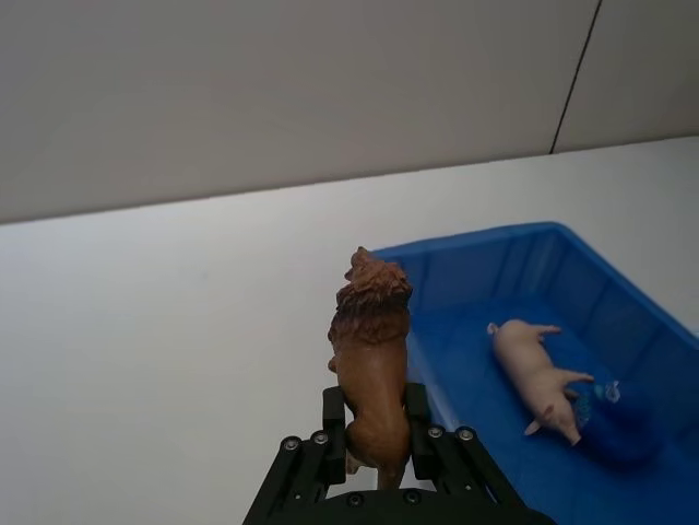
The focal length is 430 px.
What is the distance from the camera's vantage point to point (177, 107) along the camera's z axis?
434 millimetres

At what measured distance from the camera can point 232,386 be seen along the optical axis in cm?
30.3

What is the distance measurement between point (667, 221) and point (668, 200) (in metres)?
0.056

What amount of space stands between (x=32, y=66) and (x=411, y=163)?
409 mm

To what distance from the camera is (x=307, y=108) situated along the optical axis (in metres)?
0.477

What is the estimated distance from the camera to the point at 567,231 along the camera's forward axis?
342 mm

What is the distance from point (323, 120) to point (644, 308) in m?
0.362

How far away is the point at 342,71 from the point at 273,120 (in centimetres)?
9.2

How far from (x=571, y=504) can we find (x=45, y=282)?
430 mm

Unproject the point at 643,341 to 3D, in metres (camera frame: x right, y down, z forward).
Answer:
(0.194, 0.057, 0.283)

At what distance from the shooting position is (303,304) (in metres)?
0.367

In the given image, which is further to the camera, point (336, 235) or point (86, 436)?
point (336, 235)

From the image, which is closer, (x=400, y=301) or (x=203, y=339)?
(x=400, y=301)

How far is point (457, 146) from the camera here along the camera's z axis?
1.870 ft

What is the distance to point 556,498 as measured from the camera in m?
0.248

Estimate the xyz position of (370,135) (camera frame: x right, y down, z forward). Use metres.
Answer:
(0.023, -0.146, 0.521)

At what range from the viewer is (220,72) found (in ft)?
1.401

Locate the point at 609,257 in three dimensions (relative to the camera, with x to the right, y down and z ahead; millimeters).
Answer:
(265, 2, 438)

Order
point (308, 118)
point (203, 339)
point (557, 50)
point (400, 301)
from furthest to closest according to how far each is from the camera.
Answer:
point (557, 50) → point (308, 118) → point (203, 339) → point (400, 301)

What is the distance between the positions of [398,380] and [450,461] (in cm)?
3.4

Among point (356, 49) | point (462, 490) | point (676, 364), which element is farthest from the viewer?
point (356, 49)

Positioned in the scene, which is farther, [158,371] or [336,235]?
[336,235]

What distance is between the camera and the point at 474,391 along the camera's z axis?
302 mm
